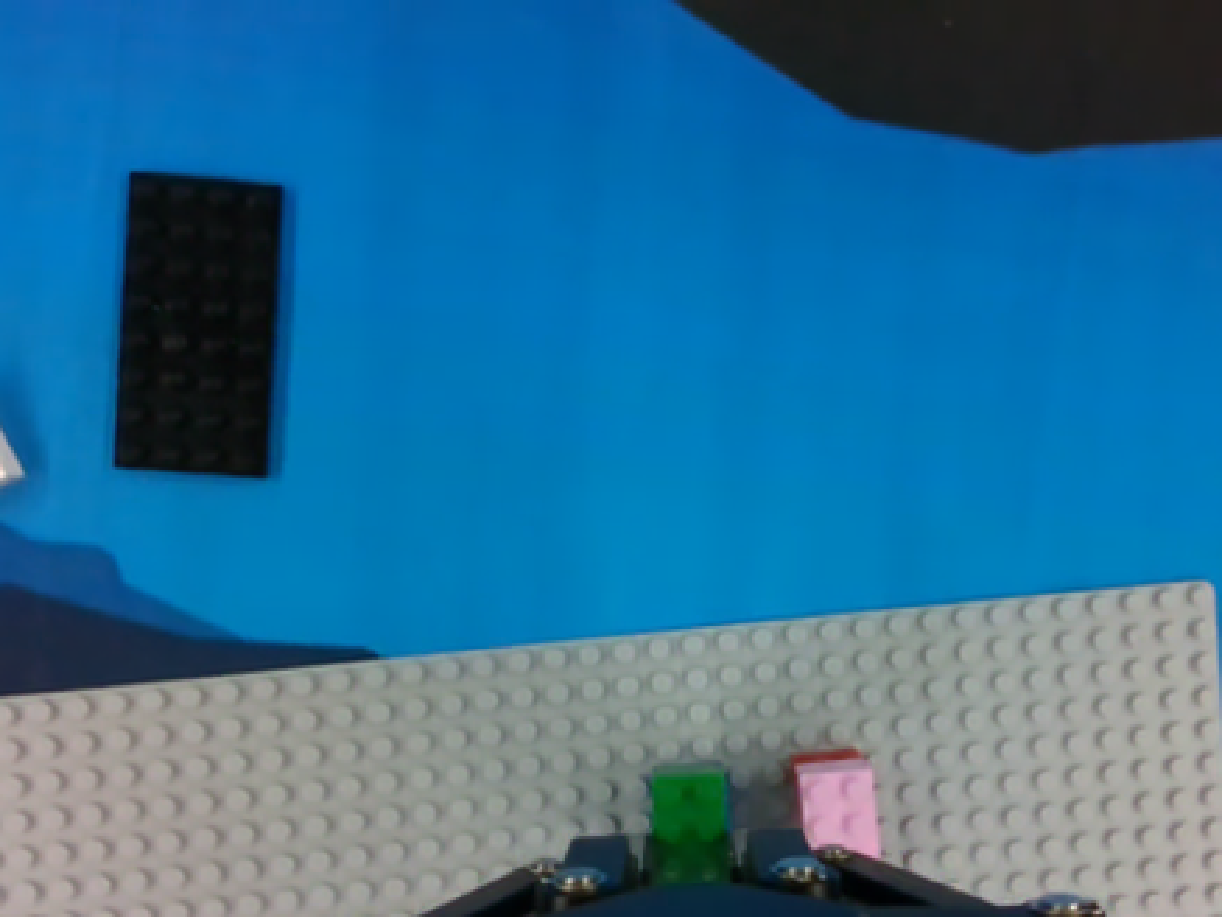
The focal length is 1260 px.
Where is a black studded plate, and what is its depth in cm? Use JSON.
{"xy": [202, 222], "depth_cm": 27.6}
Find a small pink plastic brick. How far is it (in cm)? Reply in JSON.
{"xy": [837, 784], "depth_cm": 27.9}
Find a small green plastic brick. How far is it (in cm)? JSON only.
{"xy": [686, 784], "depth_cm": 27.7}
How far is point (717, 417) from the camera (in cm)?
29.1
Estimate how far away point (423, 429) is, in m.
0.286
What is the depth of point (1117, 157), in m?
0.295
